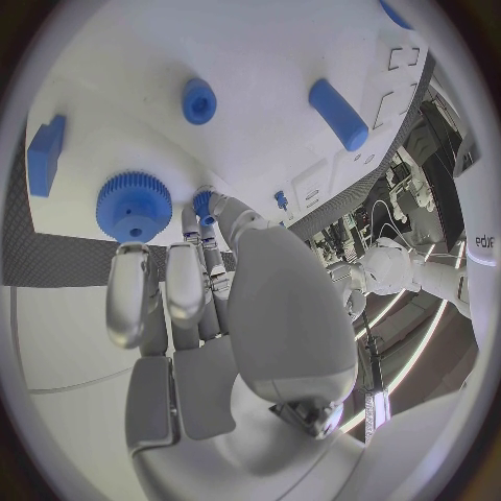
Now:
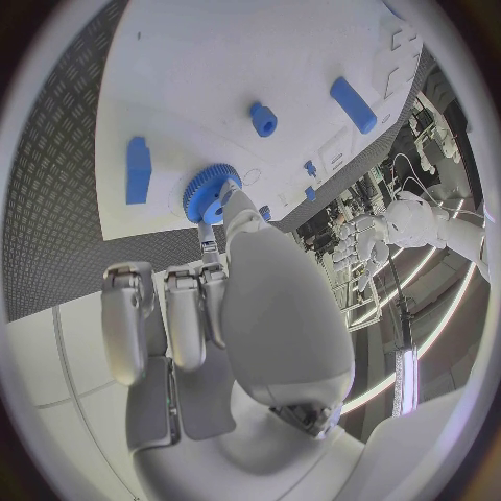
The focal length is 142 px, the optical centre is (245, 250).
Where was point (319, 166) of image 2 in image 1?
[292, 200]
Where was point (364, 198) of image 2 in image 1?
[337, 242]
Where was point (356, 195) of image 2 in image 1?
[329, 238]
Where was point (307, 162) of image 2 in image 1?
[278, 192]
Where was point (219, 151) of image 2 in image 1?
[154, 151]
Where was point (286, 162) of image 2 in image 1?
[250, 186]
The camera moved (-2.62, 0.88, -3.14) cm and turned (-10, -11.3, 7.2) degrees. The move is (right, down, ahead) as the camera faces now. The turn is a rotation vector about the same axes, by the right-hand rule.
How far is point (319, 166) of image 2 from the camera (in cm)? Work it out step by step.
In image 1: (292, 200)
Lens distortion: too large to triangulate
Depth by eye ≈ 20.4 cm
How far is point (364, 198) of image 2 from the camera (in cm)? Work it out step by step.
In image 1: (337, 242)
Lens distortion: too large to triangulate
Depth by eye ≈ 61.0 cm
